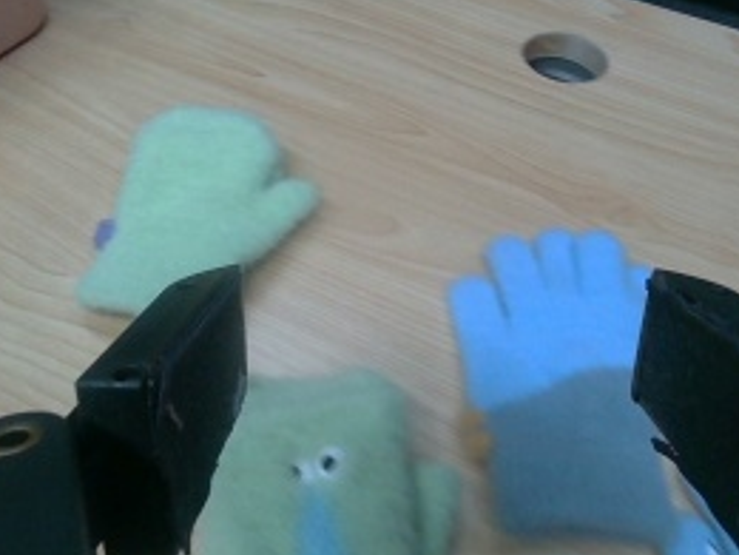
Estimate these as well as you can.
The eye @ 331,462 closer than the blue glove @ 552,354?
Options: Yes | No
Yes
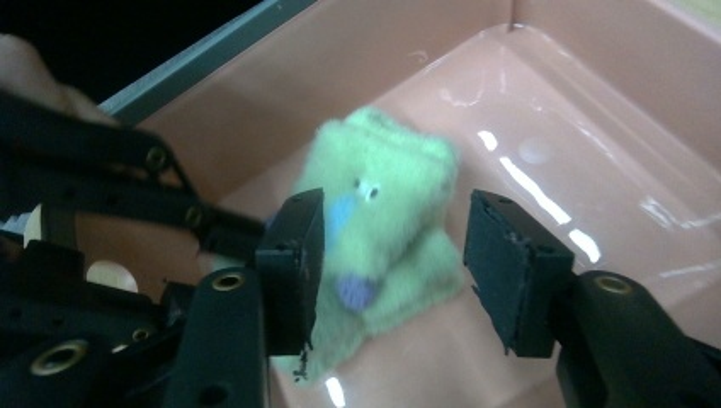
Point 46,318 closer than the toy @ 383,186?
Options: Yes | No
Yes
